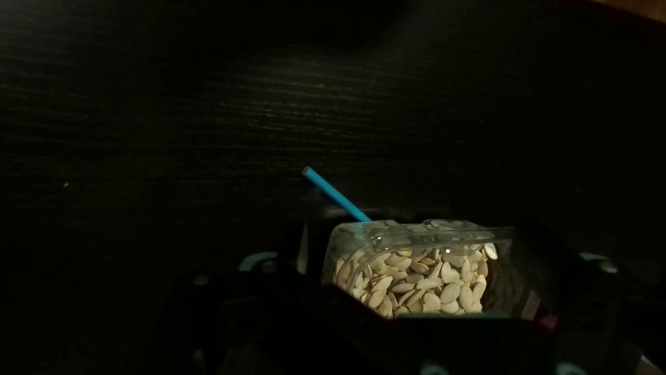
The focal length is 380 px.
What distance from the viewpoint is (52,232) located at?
0.218 m

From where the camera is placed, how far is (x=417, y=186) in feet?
1.043

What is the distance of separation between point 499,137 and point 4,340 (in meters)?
0.383

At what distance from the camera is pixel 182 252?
25.3 cm

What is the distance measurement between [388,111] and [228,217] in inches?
5.51

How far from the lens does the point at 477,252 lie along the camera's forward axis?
314 mm

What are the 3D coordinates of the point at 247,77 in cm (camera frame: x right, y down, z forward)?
(-5.5, -7.0, 23.9)

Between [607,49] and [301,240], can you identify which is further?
[607,49]

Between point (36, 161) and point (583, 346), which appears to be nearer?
point (583, 346)

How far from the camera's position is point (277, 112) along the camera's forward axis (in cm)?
25.3

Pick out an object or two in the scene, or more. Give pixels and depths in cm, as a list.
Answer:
- pencil (338, 195): 28.4 cm

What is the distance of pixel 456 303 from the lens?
1.045 ft

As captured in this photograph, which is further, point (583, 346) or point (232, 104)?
point (232, 104)

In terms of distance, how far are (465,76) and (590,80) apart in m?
0.156

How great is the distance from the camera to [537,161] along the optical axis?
369 mm

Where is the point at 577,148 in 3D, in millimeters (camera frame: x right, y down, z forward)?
(246, -42, 388)

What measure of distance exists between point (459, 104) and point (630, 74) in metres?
0.219

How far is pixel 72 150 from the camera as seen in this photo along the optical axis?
0.211 meters
